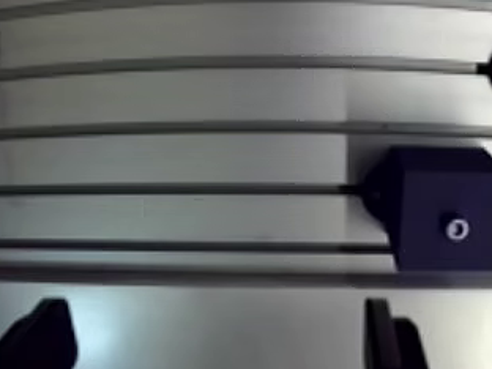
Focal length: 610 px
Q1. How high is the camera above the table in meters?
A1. around 0.451 metres

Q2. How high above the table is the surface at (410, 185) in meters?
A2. around 0.068 metres

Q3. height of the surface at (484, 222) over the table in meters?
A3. around 0.067 metres

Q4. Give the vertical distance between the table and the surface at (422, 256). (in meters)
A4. around 0.068 metres

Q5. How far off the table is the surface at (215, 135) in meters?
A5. around 0.000 metres

